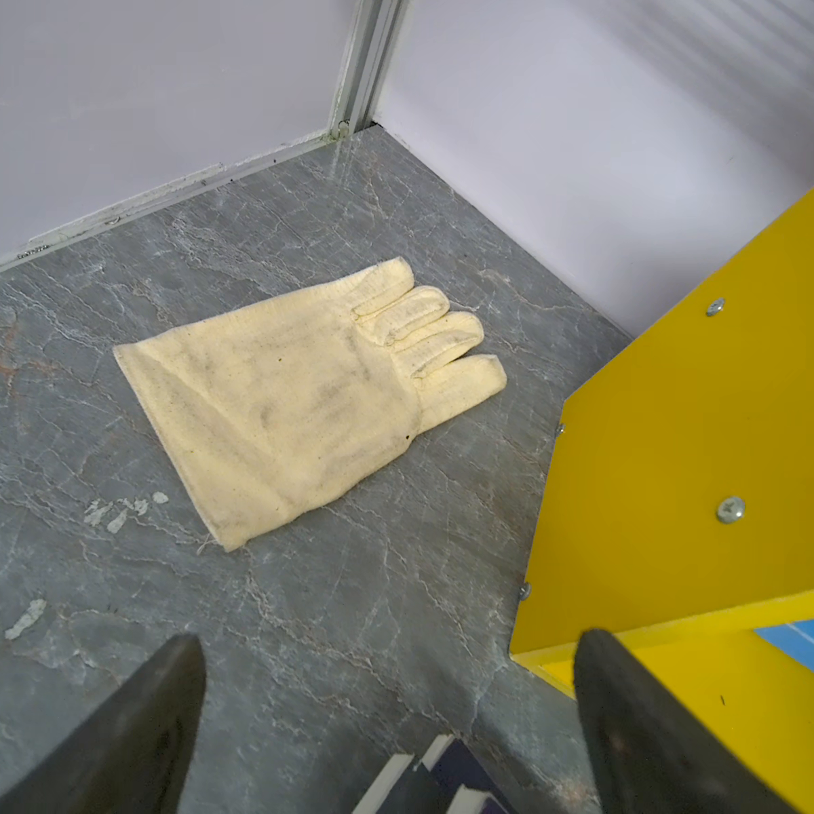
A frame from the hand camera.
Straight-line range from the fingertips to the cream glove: 0.208 m.
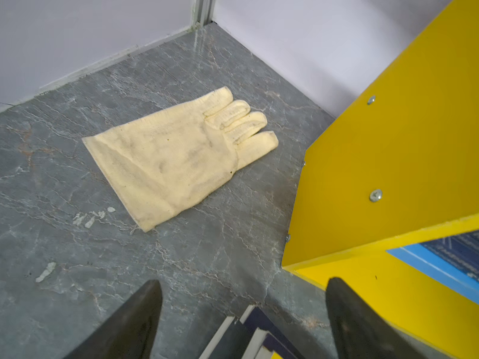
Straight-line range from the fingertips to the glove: 0.207 m.
